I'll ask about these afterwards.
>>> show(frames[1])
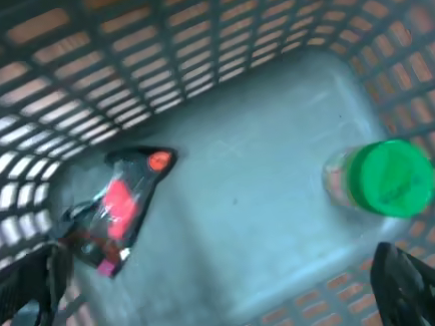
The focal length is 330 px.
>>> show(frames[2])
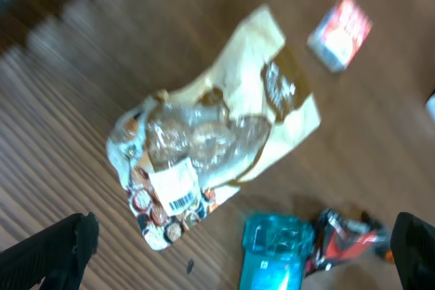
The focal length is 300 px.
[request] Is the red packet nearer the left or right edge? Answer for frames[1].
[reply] left
